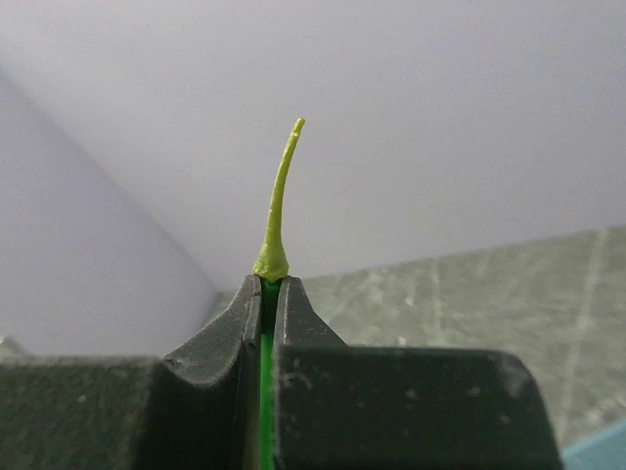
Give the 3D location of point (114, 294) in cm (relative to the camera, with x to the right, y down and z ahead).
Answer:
(-40.0, 11.9, 83.7)

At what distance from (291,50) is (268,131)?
0.461 feet

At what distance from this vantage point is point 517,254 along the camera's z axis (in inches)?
25.59

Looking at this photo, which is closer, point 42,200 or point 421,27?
point 421,27

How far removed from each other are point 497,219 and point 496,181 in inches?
2.80

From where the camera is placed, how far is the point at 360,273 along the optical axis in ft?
2.664

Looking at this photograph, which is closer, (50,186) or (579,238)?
(579,238)

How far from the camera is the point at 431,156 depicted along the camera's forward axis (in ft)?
1.999

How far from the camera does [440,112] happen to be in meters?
0.560

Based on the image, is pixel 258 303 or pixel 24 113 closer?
pixel 258 303

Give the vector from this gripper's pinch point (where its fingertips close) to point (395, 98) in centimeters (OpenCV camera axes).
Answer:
(12.1, -19.9, 41.7)

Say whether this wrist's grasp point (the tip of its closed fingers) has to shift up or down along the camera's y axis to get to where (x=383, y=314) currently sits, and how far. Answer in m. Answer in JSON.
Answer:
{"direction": "down", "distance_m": 0.113}

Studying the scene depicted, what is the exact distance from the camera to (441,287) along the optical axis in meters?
0.683

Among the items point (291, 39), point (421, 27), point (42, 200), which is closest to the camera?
point (421, 27)

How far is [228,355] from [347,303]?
70.6cm

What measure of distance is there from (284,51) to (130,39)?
250 millimetres

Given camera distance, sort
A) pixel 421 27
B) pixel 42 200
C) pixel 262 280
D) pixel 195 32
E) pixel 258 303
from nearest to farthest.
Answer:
pixel 258 303
pixel 262 280
pixel 421 27
pixel 195 32
pixel 42 200

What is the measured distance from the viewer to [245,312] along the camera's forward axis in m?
0.106

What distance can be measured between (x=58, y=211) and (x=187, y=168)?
259 mm

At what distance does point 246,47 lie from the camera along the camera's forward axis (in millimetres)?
578

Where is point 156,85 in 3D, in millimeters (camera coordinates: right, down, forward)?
(-254, -241, 671)

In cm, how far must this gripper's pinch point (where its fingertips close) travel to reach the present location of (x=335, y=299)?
65.7

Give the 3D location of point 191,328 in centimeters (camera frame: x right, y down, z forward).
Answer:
(-28.3, 21.7, 97.4)

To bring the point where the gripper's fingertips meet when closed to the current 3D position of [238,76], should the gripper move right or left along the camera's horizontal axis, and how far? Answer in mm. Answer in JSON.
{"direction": "left", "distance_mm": 98}

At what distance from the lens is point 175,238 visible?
3.142 feet

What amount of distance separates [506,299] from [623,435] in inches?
10.04

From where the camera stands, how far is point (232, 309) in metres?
0.109
